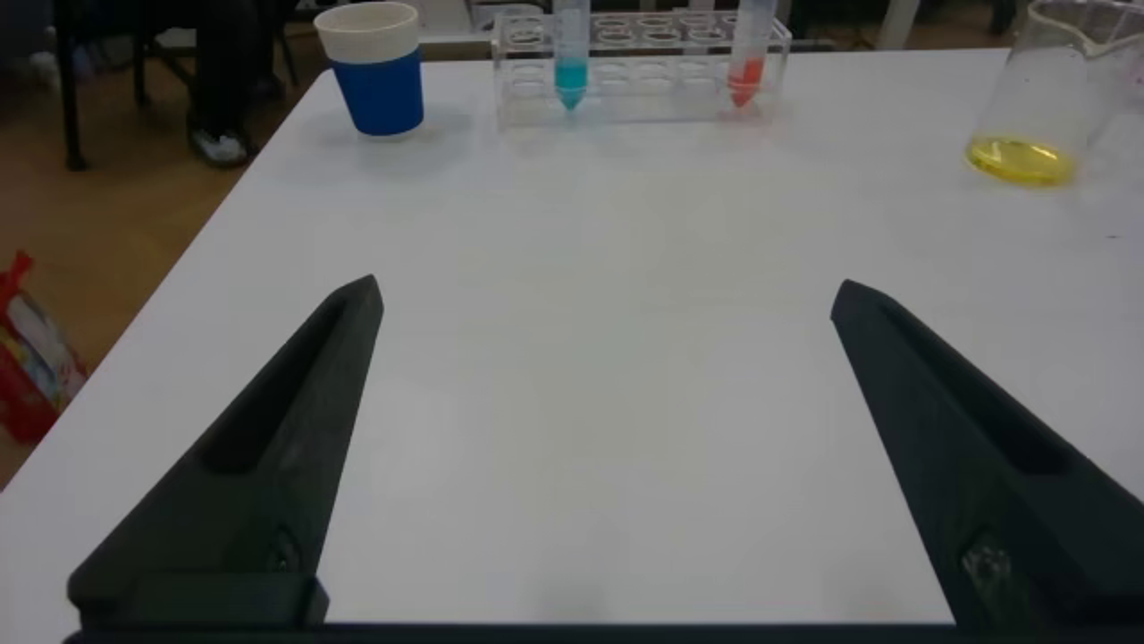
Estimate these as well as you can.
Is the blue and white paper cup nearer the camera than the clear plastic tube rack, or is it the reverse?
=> the blue and white paper cup
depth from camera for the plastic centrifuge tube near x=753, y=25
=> 449 mm
